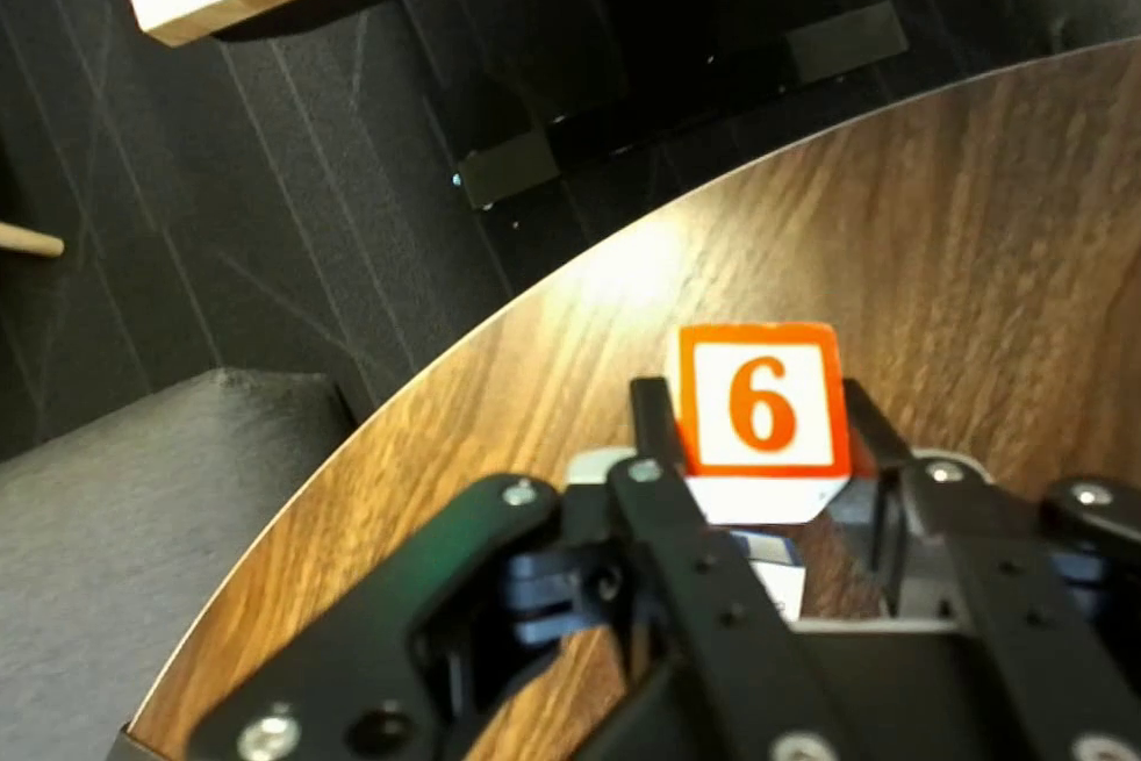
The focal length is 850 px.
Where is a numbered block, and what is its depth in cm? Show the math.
Pixel: (753, 373)
Edges: (750, 324), (768, 522)
Size in the image = sqrt((768 - 750)^2 + (522 - 324)^2) = 199 px
True size: about 3.6 cm
Depth = focal length * true size / size in the image = 850 * 3.6 / 199 = 15.4 cm
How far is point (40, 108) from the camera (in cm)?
140.6
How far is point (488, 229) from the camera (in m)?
1.29
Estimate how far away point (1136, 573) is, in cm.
10.9
